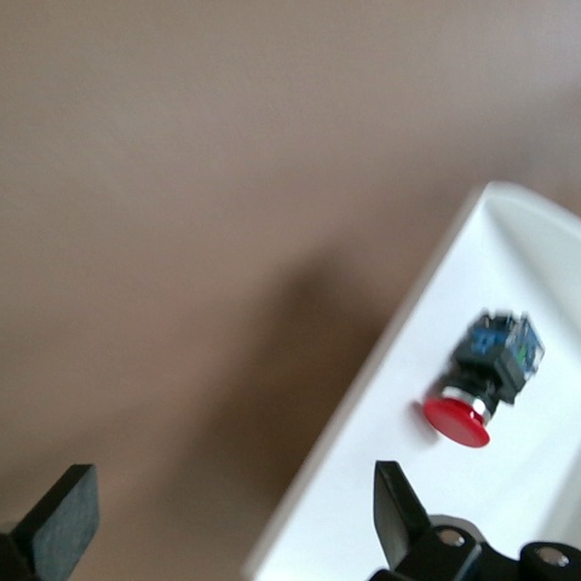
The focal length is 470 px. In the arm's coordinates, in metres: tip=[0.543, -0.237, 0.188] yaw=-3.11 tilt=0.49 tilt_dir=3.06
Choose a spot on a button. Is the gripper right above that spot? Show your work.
Button: at (482, 387)
Spot straight below the gripper: (124, 350)
Gap right in the image ≈ 0.188 m
Gap up in the image ≈ -0.016 m
Image right, in the arm's axes = (cos(yaw), sin(yaw)) = (cos(-3.11), sin(-3.11)) = (-1.000, -0.032)
Image up, in the arm's axes = (-sin(yaw), cos(yaw)) = (0.032, -1.000)
Move = gap right × image right + gap up × image up = 0.188 × (-1.000, -0.032) + (-0.016) × (0.032, -1.000) = (-0.189, 0.010) m
New position = tip + move = (0.543, -0.237) + (-0.189, 0.010) = (0.354, -0.227) m
Length of the move = √((-0.189)² + 0.010²) = 0.189 m
Lined up (within 0.02 m)? 0.189 ≥ 0.02, so no
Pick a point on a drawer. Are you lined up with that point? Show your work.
Drawer: at (554, 303)
Spot straight below the gripper: (124, 350)
Gap right in the image ≈ 0.283 m
Gap up in the image ≈ 0.027 m
Image right, in the arm's axes = (cos(yaw), sin(yaw)) = (cos(-3.11), sin(-3.11)) = (-1.000, -0.032)
Image up, in the arm's axes = (-sin(yaw), cos(yaw)) = (0.032, -1.000)
Move = gap right × image right + gap up × image up = 0.283 × (-1.000, -0.032) + 0.027 × (0.032, -1.000) = (-0.282, -0.036) m
New position = tip + move = (0.543, -0.237) + (-0.282, -0.036) = (0.261, -0.273) m
Length of the move = √((-0.282)² + (-0.036)²) = 0.284 m
Lined up (within 0.02 m)? 0.284 ≥ 0.02, so no
